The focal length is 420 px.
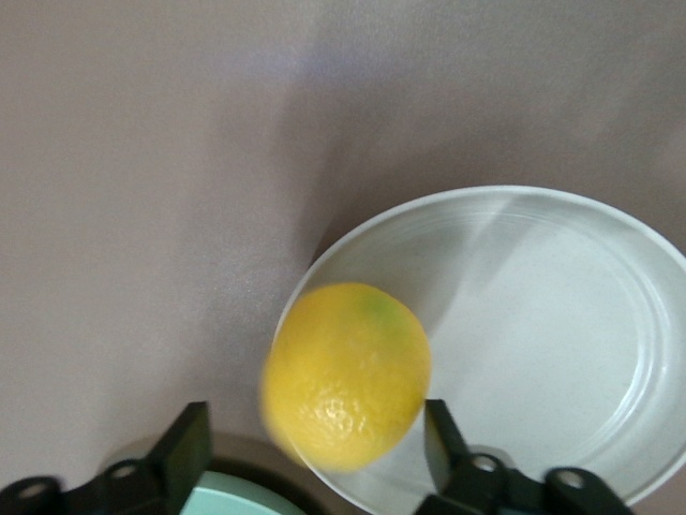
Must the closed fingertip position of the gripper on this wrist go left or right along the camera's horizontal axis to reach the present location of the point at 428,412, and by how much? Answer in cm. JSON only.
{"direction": "right", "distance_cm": 3.9}

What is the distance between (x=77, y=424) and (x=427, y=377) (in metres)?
0.248

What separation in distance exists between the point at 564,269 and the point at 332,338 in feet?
0.376

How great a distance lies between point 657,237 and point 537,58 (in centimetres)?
9.2

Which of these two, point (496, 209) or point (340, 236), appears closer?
point (496, 209)

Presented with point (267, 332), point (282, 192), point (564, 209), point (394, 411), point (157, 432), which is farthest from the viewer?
point (157, 432)

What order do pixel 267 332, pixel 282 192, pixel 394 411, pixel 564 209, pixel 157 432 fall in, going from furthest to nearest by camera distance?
pixel 157 432
pixel 267 332
pixel 282 192
pixel 564 209
pixel 394 411

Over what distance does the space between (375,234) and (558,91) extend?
0.095m

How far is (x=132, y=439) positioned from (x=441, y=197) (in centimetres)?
25.6

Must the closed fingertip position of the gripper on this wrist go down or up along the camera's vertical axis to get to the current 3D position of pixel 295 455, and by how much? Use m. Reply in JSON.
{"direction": "down", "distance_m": 0.066}

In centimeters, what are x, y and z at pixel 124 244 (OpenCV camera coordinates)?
(-11.5, -0.8, 21.5)

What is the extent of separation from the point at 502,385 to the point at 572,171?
0.116 m

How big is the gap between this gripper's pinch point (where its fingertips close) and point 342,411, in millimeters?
20

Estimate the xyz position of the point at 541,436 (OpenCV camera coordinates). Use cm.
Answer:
(11.2, 10.1, 23.4)

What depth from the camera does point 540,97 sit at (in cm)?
16.9

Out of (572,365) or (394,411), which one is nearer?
(394,411)

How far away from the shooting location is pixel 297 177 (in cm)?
19.2

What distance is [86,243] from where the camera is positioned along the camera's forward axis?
217mm

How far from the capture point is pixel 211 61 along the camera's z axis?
17.5 centimetres

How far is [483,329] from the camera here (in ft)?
0.687

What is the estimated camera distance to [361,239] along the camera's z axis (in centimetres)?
19.0

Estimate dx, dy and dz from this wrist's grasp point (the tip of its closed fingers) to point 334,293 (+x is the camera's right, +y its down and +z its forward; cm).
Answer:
(0.7, -4.6, 0.3)

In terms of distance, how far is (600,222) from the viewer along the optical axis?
176mm

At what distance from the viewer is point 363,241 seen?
0.191m

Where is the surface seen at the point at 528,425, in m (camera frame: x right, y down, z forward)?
(0.103, 0.093, 0.232)

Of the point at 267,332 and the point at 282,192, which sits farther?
the point at 267,332

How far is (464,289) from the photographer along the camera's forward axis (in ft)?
0.660
